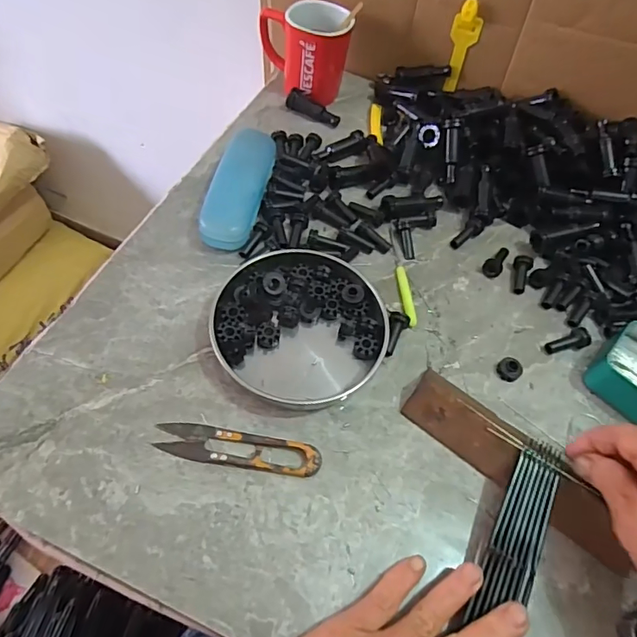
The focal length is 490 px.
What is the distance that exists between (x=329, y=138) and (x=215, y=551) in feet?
1.457

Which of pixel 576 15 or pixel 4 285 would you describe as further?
pixel 4 285

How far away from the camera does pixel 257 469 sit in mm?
351

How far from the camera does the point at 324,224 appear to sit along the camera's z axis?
486mm

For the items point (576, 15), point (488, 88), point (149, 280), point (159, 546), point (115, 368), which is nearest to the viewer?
point (159, 546)

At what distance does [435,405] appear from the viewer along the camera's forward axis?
37.7 centimetres

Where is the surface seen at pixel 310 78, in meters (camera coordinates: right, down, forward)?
(-0.010, -0.284, 0.568)

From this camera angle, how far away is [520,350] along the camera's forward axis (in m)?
0.435

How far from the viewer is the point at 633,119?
554mm

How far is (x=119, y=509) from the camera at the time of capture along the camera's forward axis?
33.1 cm

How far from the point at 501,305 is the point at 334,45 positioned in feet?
1.148

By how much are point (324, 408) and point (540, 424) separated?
0.177m

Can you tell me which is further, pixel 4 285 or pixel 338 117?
pixel 4 285

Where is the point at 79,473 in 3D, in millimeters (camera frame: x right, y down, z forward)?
(-163, 105, 339)

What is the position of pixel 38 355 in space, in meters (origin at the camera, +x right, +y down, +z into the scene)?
(-0.218, 0.028, 0.380)

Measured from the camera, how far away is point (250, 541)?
330mm

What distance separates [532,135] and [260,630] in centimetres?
53.8

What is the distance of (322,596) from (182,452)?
0.132 m

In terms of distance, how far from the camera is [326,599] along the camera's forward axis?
12.53 inches

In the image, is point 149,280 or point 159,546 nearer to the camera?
point 159,546

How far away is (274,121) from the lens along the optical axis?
0.574 metres

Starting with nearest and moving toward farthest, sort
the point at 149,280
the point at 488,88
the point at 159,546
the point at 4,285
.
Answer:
1. the point at 159,546
2. the point at 149,280
3. the point at 488,88
4. the point at 4,285

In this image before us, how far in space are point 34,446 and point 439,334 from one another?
0.327m
